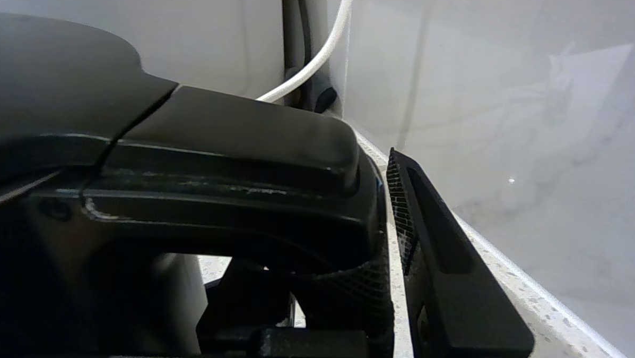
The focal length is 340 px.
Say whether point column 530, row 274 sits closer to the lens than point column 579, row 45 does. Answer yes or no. No
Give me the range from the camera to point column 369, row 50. About 27.2 cm
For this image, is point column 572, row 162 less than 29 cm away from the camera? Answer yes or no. Yes
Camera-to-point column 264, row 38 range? About 32.6 cm
